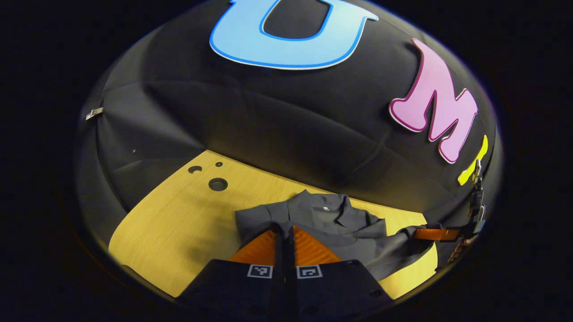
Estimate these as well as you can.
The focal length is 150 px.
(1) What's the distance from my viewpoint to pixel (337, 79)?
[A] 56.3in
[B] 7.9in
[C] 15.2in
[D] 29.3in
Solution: [B]
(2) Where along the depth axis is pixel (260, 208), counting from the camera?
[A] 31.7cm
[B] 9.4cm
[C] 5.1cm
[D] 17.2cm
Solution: [A]
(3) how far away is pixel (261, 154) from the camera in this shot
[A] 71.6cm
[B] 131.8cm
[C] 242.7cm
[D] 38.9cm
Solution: [D]
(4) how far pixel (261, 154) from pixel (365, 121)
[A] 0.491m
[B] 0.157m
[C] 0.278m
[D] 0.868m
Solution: [C]
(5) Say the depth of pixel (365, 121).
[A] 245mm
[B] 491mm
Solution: [A]
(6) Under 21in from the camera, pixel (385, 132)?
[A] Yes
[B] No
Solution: [A]
